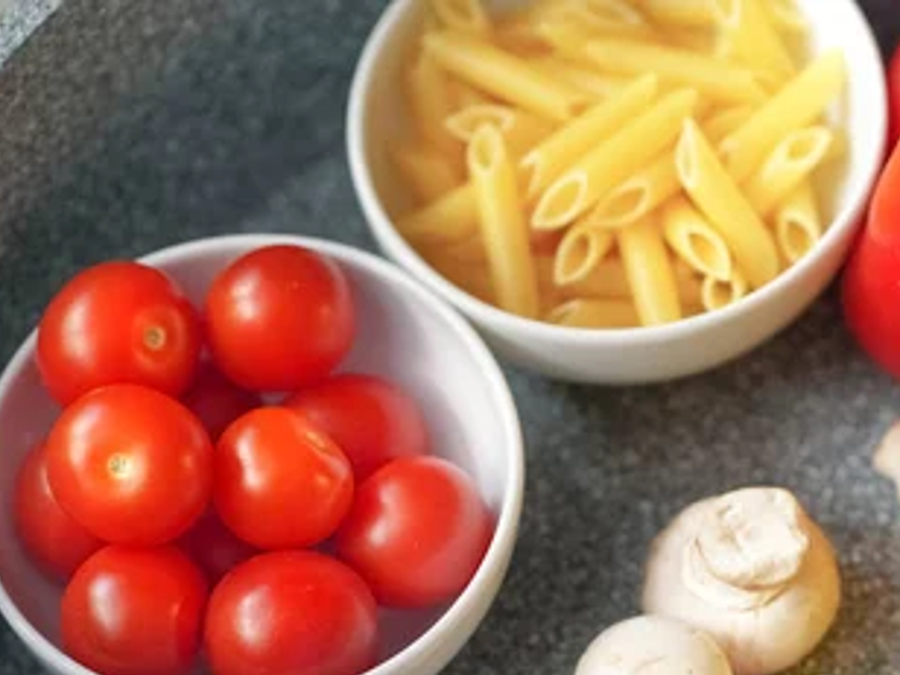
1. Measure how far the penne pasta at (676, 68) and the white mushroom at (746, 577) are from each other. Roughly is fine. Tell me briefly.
Roughly 4 inches.
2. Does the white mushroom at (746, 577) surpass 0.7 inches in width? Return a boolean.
True
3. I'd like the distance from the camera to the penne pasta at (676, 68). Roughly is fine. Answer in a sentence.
I'd say 21 inches.
